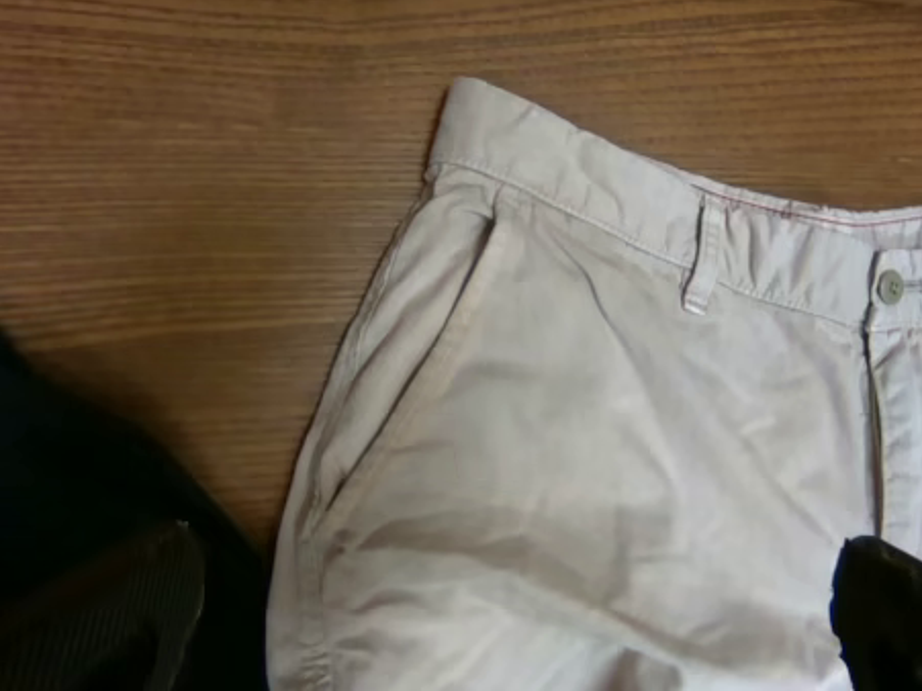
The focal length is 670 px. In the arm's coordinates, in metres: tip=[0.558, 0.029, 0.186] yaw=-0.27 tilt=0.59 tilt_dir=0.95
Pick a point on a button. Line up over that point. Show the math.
Button: pixel (890, 281)
Going straight down, the gripper lands at: (417, 446)
Offset right in the picture: about 0.238 m
Offset up in the picture: about 0.081 m
Picture right, in the arm's axes = (cos(yaw), sin(yaw)) = (cos(-0.27), sin(-0.27)) = (0.964, -0.267)
Picture up, in the arm's axes = (-sin(yaw), cos(yaw)) = (0.267, 0.964)
Move = offset right * picture right + offset up * picture up = 0.238 * (0.964, -0.267) + 0.081 * (0.267, 0.964) = (0.251, 0.015) m
Goal = tip + move = (0.558, 0.029) + (0.251, 0.015) = (0.809, 0.044) m
Length of the move = sqrt(0.251^2 + 0.015^2) = 0.251 m
Lined up already (within 0.02 m)? 0.251 >= 0.02, so no
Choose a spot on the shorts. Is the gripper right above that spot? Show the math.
Shorts: pixel (685, 377)
Going straight down, the gripper lands at: (417, 446)
Offset right in the picture: about 0.123 m
Offset up in the picture: about 0.031 m
Picture right, in the arm's axes = (cos(yaw), sin(yaw)) = (cos(-0.27), sin(-0.27)) = (0.964, -0.267)
Picture up, in the arm's axes = (-sin(yaw), cos(yaw)) = (0.267, 0.964)
Move = offset right * picture right + offset up * picture up = 0.123 * (0.964, -0.267) + 0.031 * (0.267, 0.964) = (0.127, -0.003) m
Goal = tip + move = (0.558, 0.029) + (0.127, -0.003) = (0.685, 0.026) m
Length of the move = sqrt(0.127^2 + (-0.003)^2) = 0.127 m
Lined up (within 0.02 m)? 0.127 >= 0.02, so no
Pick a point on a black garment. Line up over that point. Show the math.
Black garment: pixel (17, 479)
Going straight down, the gripper lands at: (417, 446)
Offset right in the picture: about -0.143 m
Offset up in the picture: about -0.011 m
Picture right, in the arm's axes = (cos(yaw), sin(yaw)) = (cos(-0.27), sin(-0.27)) = (0.964, -0.267)
Picture up, in the arm's axes = (-sin(yaw), cos(yaw)) = (0.267, 0.964)
Move = offset right * picture right + offset up * picture up = -0.143 * (0.964, -0.267) + (-0.011) * (0.267, 0.964) = (-0.141, 0.028) m
Goal = tip + move = (0.558, 0.029) + (-0.141, 0.028) = (0.417, 0.057) m
Length of the move = sqrt((-0.141)^2 + 0.028^2) = 0.144 m
Lined up already (within 0.02 m)? 0.144 >= 0.02, so no
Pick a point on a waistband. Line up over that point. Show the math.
Waistband: pixel (802, 254)
Going straight down, the gripper lands at: (417, 446)
Offset right in the picture: about 0.186 m
Offset up in the picture: about 0.092 m
Picture right, in the arm's axes = (cos(yaw), sin(yaw)) = (cos(-0.27), sin(-0.27)) = (0.964, -0.267)
Picture up, in the arm's axes = (-sin(yaw), cos(yaw)) = (0.267, 0.964)
Move = offset right * picture right + offset up * picture up = 0.186 * (0.964, -0.267) + 0.092 * (0.267, 0.964) = (0.204, 0.039) m
Goal = tip + move = (0.558, 0.029) + (0.204, 0.039) = (0.762, 0.068) m
Length of the move = sqrt(0.204^2 + 0.039^2) = 0.208 m
Lined up already (within 0.02 m)? 0.208 >= 0.02, so no
